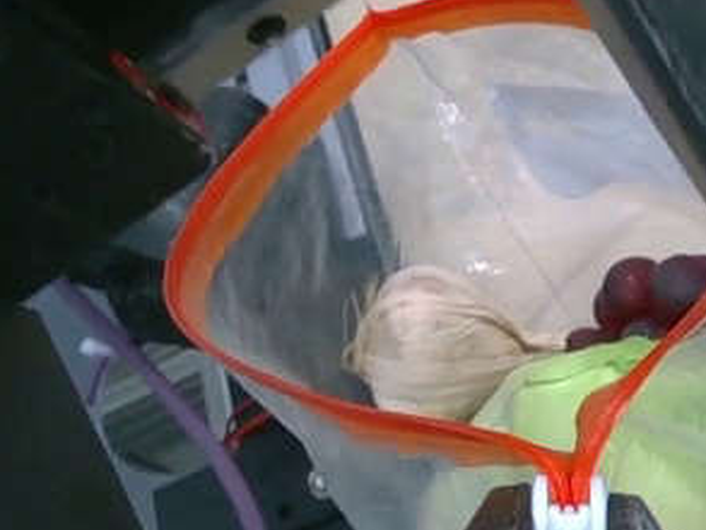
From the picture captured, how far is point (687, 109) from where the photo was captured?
10.1cm

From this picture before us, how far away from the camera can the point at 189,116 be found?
16.4cm

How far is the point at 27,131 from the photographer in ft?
0.482

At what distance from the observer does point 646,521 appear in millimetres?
117

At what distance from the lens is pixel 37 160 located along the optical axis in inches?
5.95

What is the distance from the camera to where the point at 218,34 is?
0.155 meters

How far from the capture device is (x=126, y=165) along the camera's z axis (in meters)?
0.159

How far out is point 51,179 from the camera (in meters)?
0.155

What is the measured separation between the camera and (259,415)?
0.483 m
